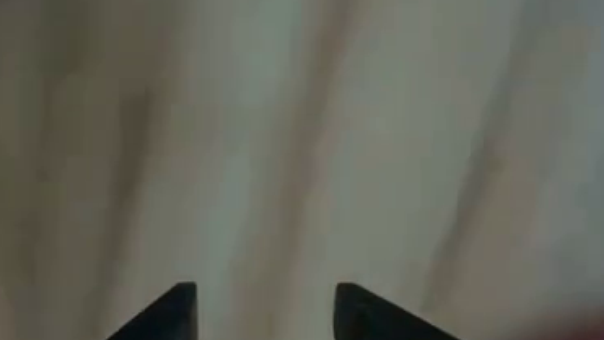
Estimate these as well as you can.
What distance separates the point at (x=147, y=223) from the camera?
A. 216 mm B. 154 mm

A

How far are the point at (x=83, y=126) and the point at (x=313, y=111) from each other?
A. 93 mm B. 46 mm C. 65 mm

A

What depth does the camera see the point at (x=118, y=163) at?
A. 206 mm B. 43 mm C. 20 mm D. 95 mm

A

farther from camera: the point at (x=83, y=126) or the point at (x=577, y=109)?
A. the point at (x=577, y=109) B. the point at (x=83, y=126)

A

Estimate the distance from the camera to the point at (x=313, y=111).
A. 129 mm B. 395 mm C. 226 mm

C

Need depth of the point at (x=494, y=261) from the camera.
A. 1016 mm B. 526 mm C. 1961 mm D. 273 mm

D

